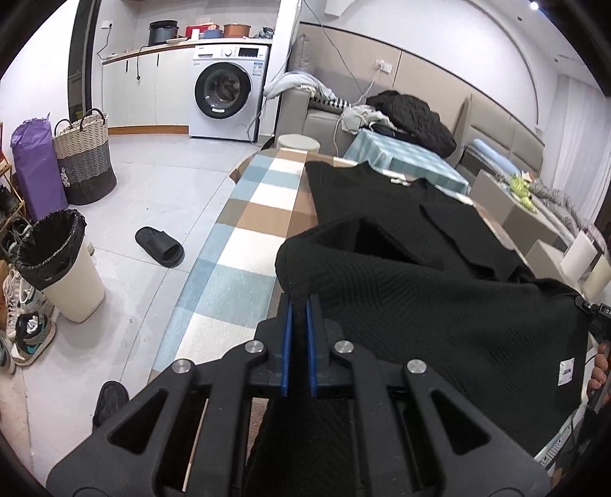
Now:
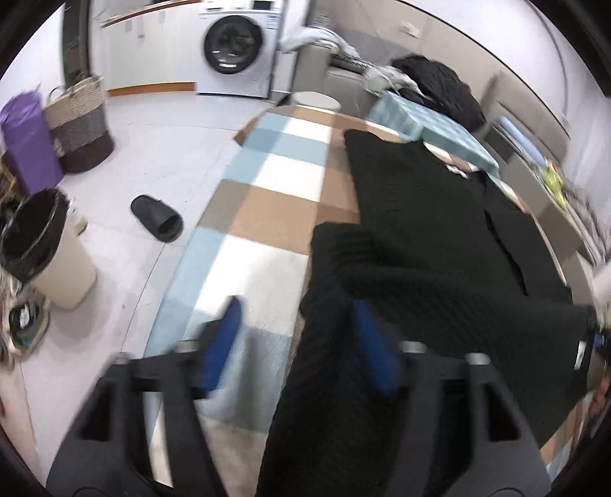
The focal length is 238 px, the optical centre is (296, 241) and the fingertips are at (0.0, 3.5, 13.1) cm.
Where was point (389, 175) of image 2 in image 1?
[341, 190]
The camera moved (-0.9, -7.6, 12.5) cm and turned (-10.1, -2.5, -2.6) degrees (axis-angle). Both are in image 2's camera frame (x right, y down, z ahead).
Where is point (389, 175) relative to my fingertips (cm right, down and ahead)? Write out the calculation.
Same point in image 1: (341, 190)
Lens distortion: too large to triangulate
Depth by eye ≈ 28.6 cm
Right of the camera ≈ 12.2 cm
Down from the camera ≈ -8.6 cm
From the fingertips = (right, down, depth) − fingertips = (12.2, -8.6, 28.6) − (0.0, 3.5, 13.1) = (12.2, -12.1, 15.5) cm
Would the fingertips close on that exact spot? no
